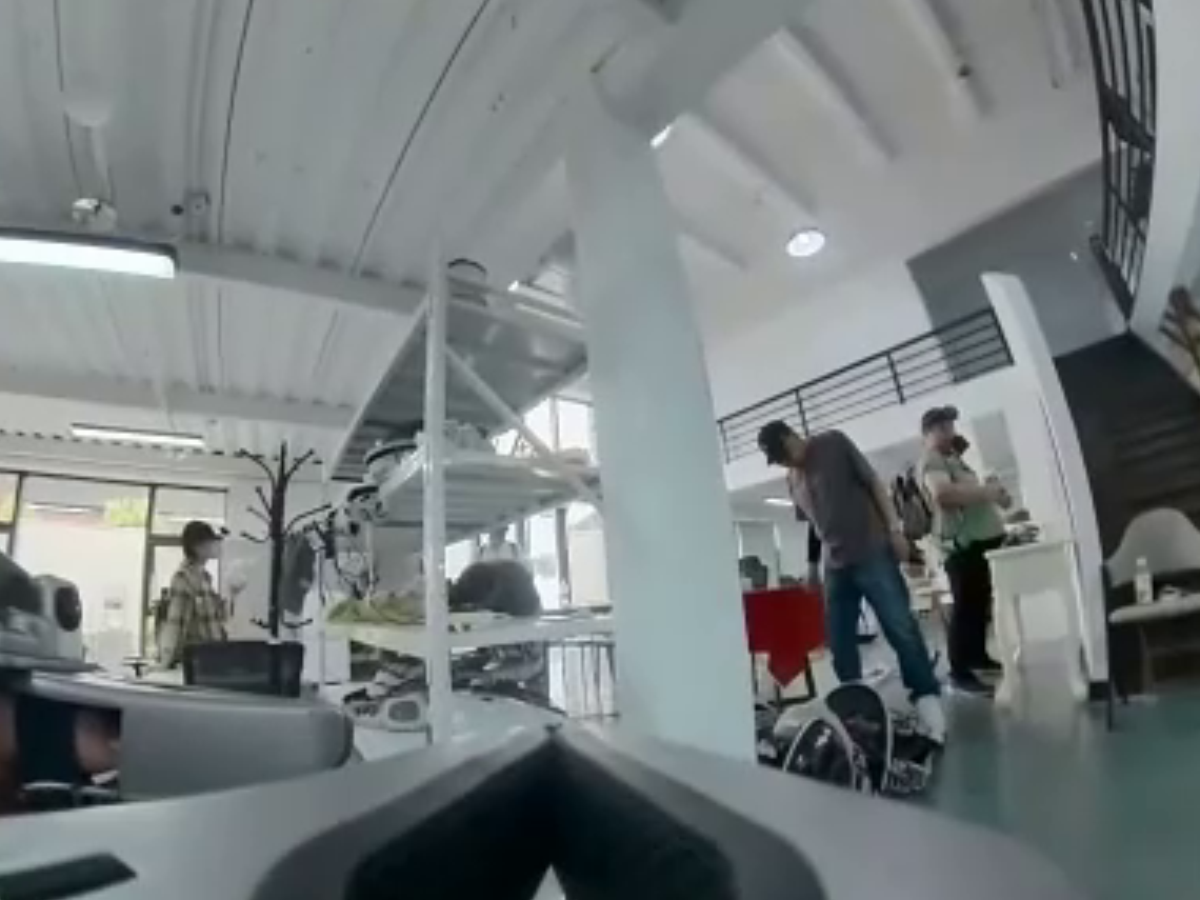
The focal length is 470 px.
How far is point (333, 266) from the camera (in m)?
2.12
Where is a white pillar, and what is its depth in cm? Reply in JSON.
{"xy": [658, 497], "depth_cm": 104.1}
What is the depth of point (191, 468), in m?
4.44
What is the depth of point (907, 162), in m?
4.45
